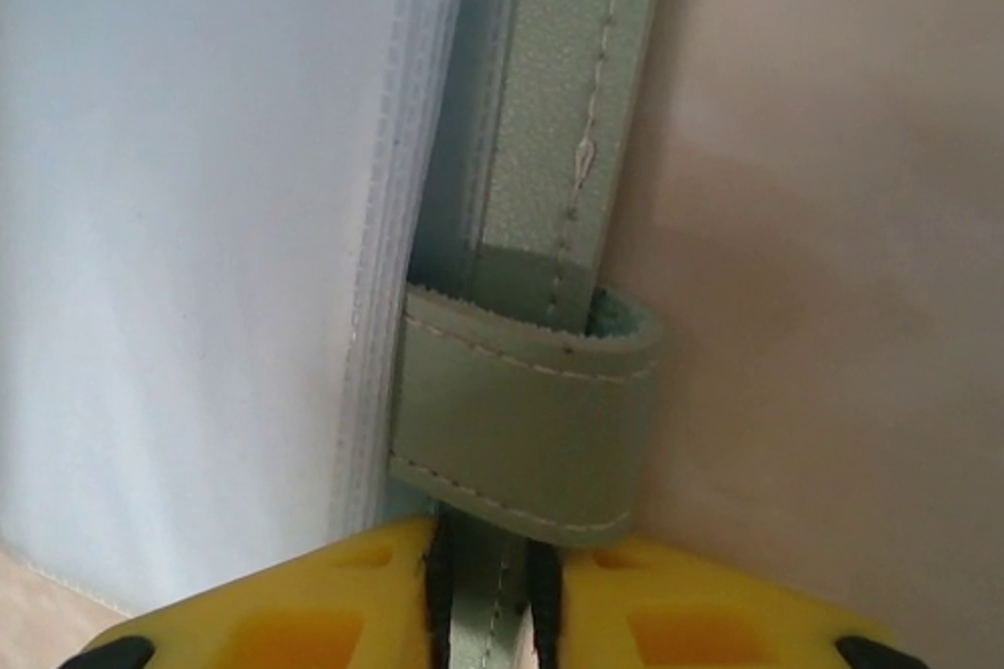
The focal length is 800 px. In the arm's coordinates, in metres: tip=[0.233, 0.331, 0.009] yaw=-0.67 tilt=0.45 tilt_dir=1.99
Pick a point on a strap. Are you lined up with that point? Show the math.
Strap: at (520, 421)
Where the gripper would land: (496, 553)
Gap right in the image ≈ 0.008 m
Gap up in the image ≈ 0.024 m
Image right, in the arm's axes = (cos(yaw), sin(yaw)) = (cos(-0.67), sin(-0.67)) = (0.784, -0.621)
Image up, in the arm's axes = (-sin(yaw), cos(yaw)) = (0.621, 0.784)
Move = gap right × image right + gap up × image up = 0.008 × (0.784, -0.621) + 0.024 × (0.621, 0.784) = (0.021, 0.014) m
New position = tip + move = (0.233, 0.331) + (0.021, 0.014) = (0.254, 0.345) m
Distance to move = √(0.021² + 0.014²) = 0.025 m
Lined up (within 0.02 m)? 0.025 ≥ 0.02, so no
